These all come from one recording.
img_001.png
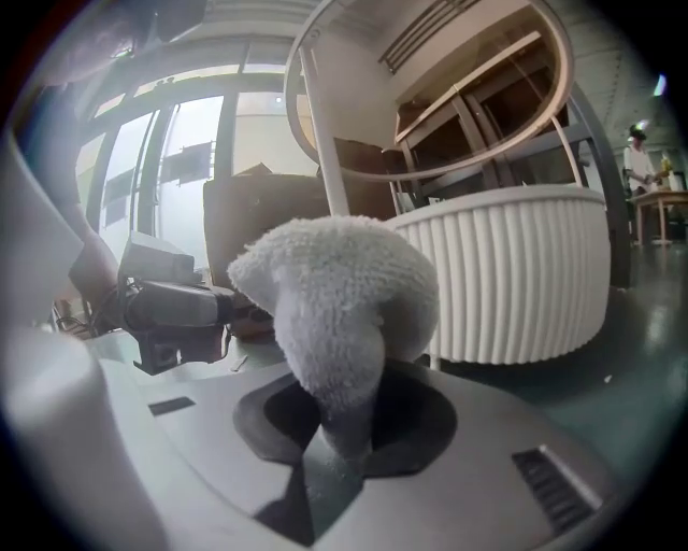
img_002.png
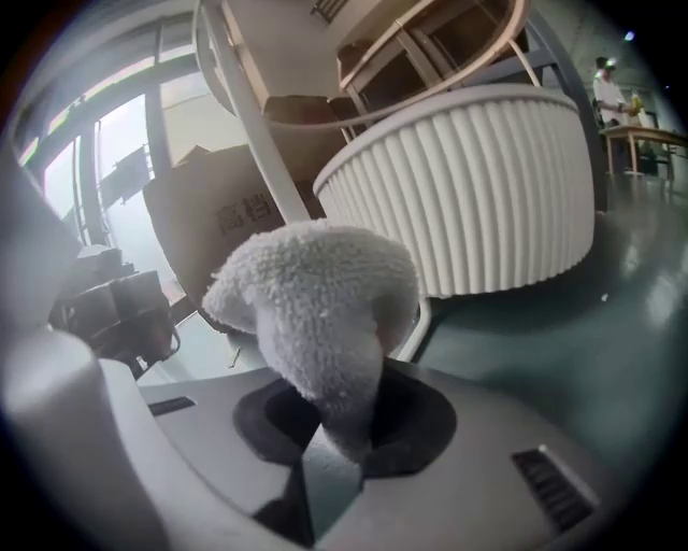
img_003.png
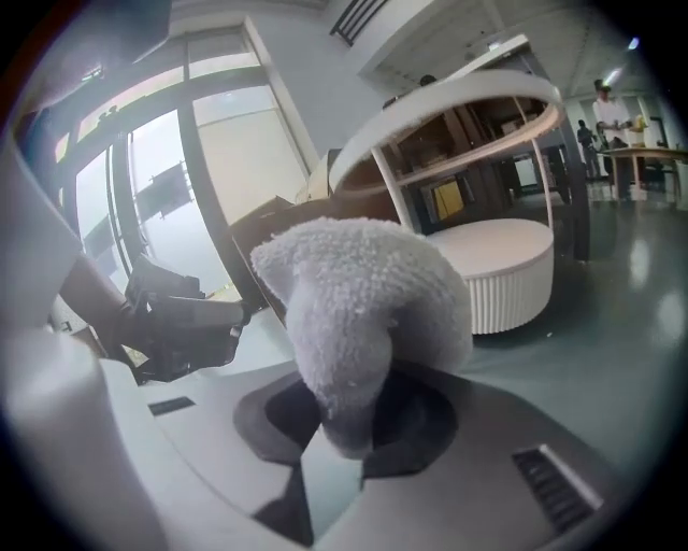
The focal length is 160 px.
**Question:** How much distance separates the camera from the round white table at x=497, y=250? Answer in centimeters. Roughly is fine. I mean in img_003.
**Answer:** I'd estimate 27 centimeters.

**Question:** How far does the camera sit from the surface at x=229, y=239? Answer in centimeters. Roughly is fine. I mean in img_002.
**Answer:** Looks like 37 centimeters.

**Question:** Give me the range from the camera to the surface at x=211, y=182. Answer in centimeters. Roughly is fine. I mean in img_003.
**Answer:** Estimated at 105 centimeters.

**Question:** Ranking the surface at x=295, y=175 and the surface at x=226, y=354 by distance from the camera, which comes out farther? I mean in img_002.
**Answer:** Probably the surface at x=295, y=175.

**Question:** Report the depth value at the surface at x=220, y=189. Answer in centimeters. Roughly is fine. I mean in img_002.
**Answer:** Roughly 34 centimeters from the viewpoint.

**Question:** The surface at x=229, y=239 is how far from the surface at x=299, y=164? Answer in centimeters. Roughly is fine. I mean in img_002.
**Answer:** roughly 33 centimeters

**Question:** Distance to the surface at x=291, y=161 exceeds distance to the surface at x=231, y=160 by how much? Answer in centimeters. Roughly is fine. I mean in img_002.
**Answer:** My estimate is 10 centimeters.

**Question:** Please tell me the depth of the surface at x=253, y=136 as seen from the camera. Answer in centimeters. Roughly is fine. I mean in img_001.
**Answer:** Close to 122 centimeters.

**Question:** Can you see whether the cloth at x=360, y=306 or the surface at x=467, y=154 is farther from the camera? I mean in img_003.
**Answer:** The surface at x=467, y=154 is deeper.

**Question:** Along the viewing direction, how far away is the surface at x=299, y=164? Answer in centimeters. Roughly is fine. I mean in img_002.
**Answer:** Somewhere near 46 centimeters.

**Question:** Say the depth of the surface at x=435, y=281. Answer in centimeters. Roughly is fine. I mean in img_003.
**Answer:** 7 centimeters from the camera.

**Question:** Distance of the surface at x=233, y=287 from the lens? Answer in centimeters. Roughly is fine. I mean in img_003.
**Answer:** The camera is 126 centimeters from the surface at x=233, y=287.

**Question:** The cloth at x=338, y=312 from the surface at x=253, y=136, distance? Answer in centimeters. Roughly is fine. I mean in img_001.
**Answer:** ~211 centimeters

